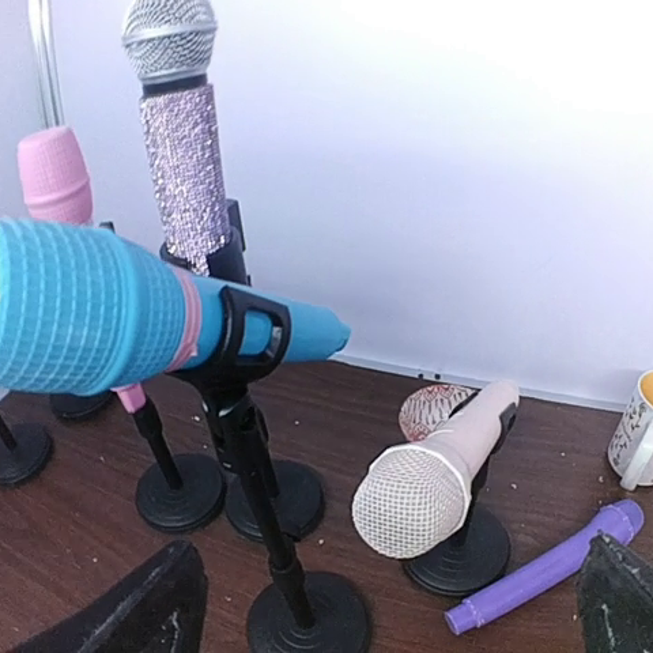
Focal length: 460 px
<question>If this photo were placed immediately to the left of another photo, would the close stand at (472, 558) be closer to the join than to this photo's outer edge?</question>
<answer>yes</answer>
<question>Coming at the pink microphone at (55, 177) from the side opposite the gripper: is that from the left or right in the image?</question>
<answer>left</answer>
<question>Suppose the pink microphone gets nudged to the right in the picture; would it end up more centred?</question>
<answer>yes</answer>
<question>If the photo were rotated 360 degrees, which side would the close stand at (472, 558) end up on, left or right?</question>
<answer>right</answer>
